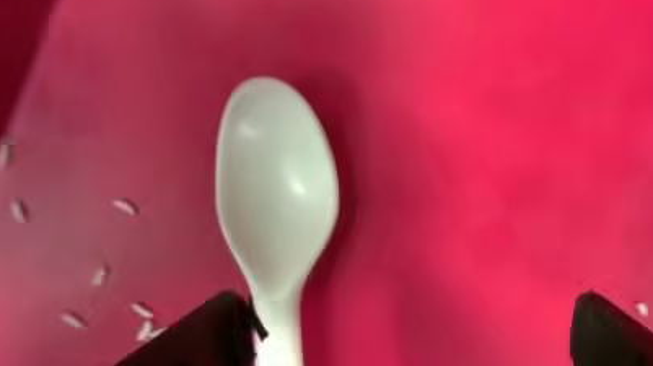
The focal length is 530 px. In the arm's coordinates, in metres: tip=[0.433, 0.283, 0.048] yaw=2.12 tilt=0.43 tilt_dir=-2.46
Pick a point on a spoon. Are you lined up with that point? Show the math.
Spoon: pixel (277, 174)
Spot straight below the gripper: (420, 247)
Error right in the picture ~ -0.038 m
Error up in the picture ~ 0.021 m
Picture right, in the arm's axes = (cos(yaw), sin(yaw)) = (cos(2.12), sin(2.12)) = (-0.522, 0.853)
Picture up, in the arm's axes = (-sin(yaw), cos(yaw)) = (-0.853, -0.522)
Move = error right * picture right + error up * picture up = -0.038 * (-0.522, 0.853) + 0.021 * (-0.853, -0.522) = (0.002, -0.043) m
Goal = tip + move = (0.433, 0.283) + (0.002, -0.043) = (0.435, 0.240) m
Distance to move = sqrt(0.002**2 + (-0.043)**2) = 0.043 m
Lined up (within 0.02 m)? 0.043 >= 0.02, so no
